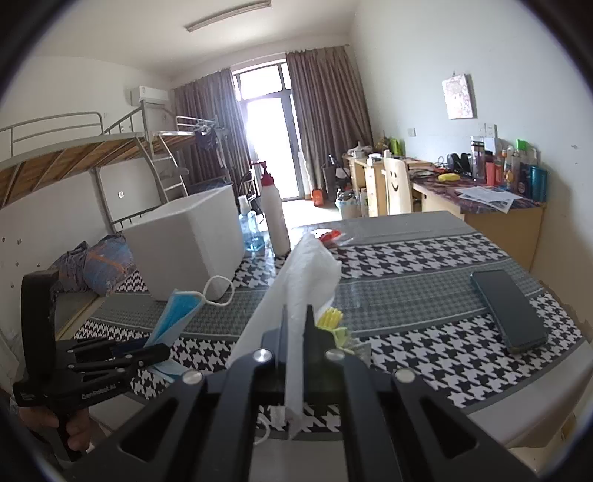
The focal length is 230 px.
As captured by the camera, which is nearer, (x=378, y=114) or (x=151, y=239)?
(x=151, y=239)

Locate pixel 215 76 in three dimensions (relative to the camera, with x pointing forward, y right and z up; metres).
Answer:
(2.925, -1.430, 3.099)

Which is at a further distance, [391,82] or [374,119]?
[374,119]

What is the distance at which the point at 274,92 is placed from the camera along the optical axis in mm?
3214

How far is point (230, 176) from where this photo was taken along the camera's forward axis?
3619 mm

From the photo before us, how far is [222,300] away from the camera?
0.362 metres

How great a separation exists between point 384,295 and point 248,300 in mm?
208

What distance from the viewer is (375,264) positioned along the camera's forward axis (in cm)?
38.2

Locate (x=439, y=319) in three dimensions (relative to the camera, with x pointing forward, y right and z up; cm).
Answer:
(23.6, 17.9, -8.4)

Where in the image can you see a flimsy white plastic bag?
[304, 274]

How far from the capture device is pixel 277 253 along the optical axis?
0.474 metres

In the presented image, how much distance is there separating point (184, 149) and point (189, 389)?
4.482m

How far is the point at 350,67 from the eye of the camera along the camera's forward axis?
2.770 m

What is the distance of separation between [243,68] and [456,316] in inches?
173.44

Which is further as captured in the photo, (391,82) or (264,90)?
(264,90)

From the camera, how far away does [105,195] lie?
1935 mm

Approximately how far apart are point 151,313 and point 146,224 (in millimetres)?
167

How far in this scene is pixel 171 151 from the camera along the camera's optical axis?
304.5 cm
